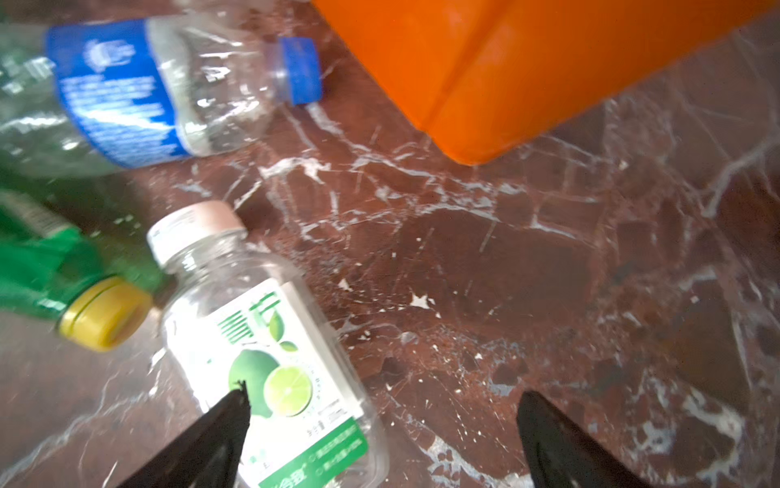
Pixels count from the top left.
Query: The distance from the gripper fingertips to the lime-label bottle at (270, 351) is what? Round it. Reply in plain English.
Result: From the fingertips, the distance to the lime-label bottle at (270, 351) comes to 6cm.
